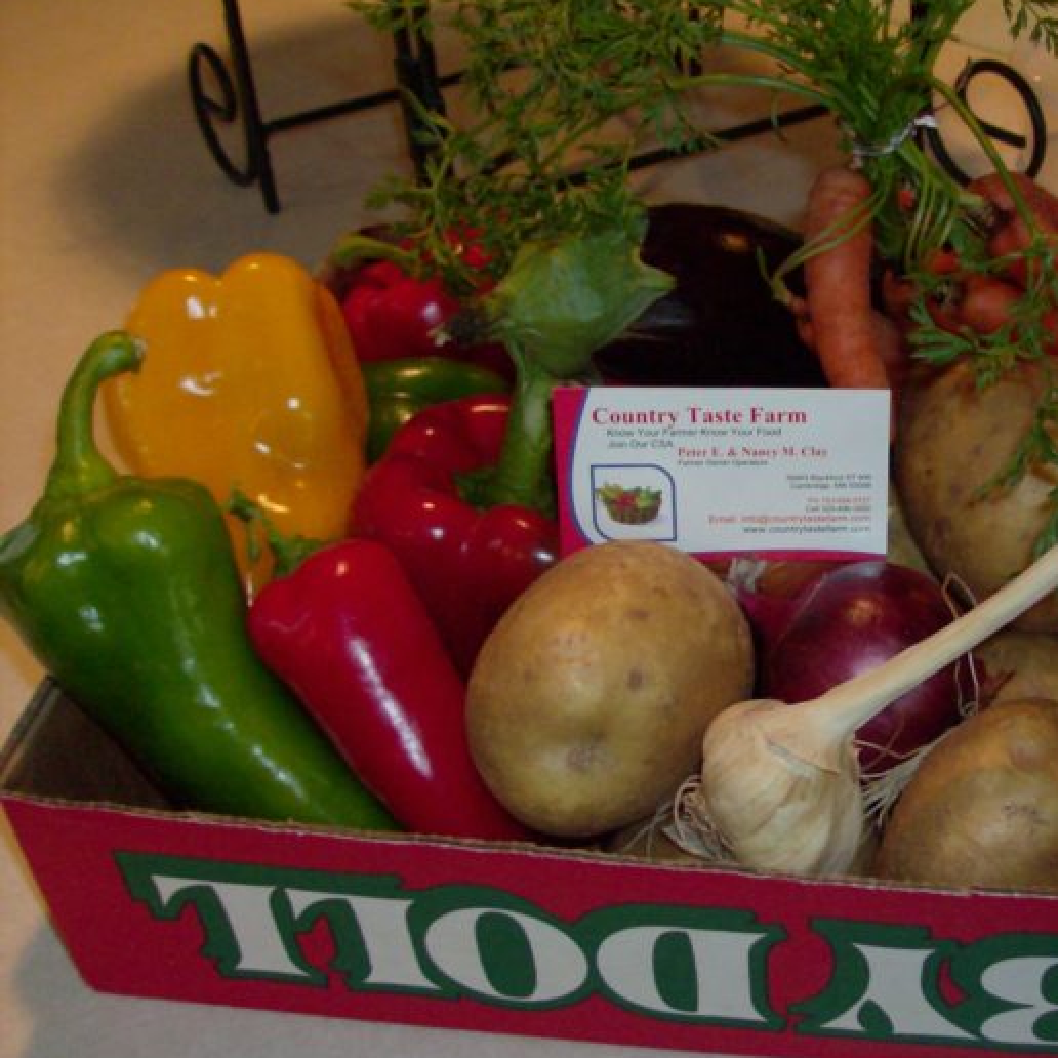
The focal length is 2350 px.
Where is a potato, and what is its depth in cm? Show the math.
Position in the image: (605, 687)
Endpoints: (505, 806), (704, 566)
Span in the image = sqrt((704 - 505)^2 + (806 - 566)^2) = 312 px
Physical span: about 7.9 cm
Depth = focal length * physical span / span in the image = 2350 * 7.9 / 312 = 59.5 cm
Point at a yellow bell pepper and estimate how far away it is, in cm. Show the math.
Position in the image: (245, 394)
Endpoints: (175, 271), (327, 538)
Span in the image = sqrt((327 - 175)^2 + (538 - 271)^2) = 307 px
Physical span: about 9.4 cm
Depth = focal length * physical span / span in the image = 2350 * 9.4 / 307 = 72.0 cm
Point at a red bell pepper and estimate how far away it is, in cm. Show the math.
Position in the image: (378, 685)
Endpoints: (288, 550), (478, 837)
Span in the image = sqrt((478 - 288)^2 + (837 - 550)^2) = 344 px
Physical span: about 9.4 cm
Depth = focal length * physical span / span in the image = 2350 * 9.4 / 344 = 64.2 cm
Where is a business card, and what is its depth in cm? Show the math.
Position in the image: (724, 470)
Endpoints: (560, 462), (888, 474)
Span in the image = sqrt((888 - 560)^2 + (474 - 462)^2) = 328 px
Physical span: about 9.1 cm
Depth = focal length * physical span / span in the image = 2350 * 9.1 / 328 = 65.2 cm
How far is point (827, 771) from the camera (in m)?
0.581
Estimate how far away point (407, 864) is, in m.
0.575
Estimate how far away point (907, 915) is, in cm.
56.4
